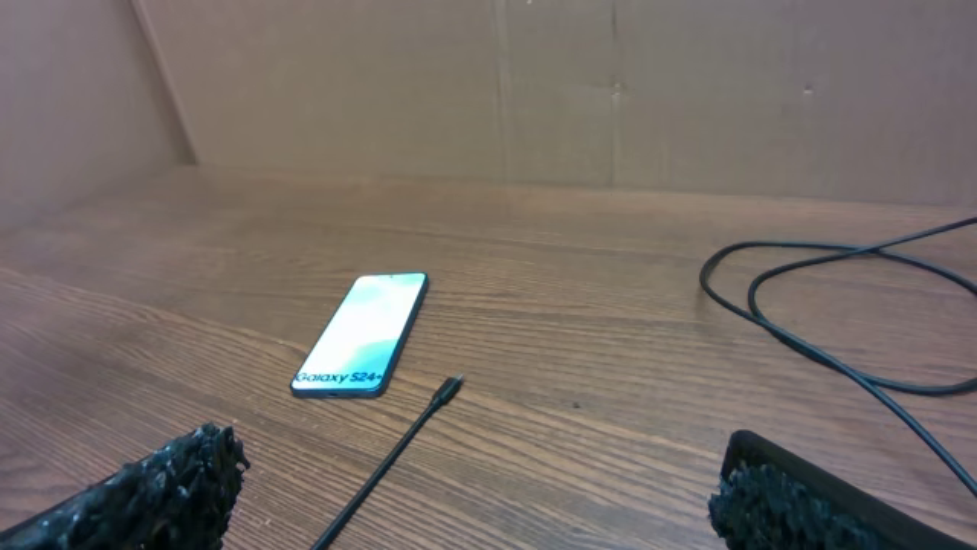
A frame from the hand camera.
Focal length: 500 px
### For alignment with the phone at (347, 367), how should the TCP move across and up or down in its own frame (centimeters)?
Shift 10.6 centimeters left and 15.3 centimeters down.

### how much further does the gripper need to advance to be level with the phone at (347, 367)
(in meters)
About 0.244 meters, forward only.

